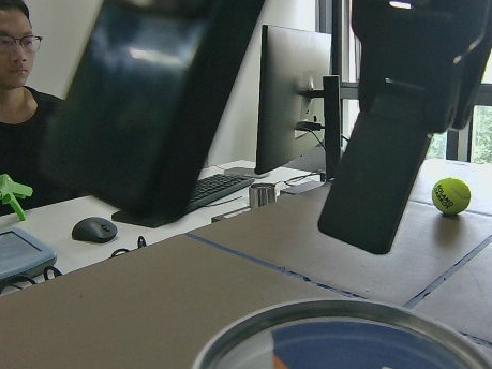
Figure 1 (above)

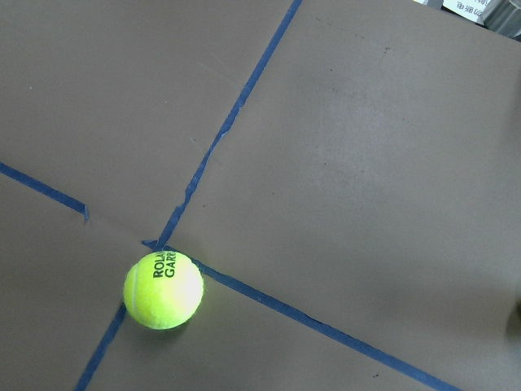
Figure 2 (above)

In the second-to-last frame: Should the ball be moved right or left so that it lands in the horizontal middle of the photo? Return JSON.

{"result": "left"}

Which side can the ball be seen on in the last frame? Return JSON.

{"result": "left"}

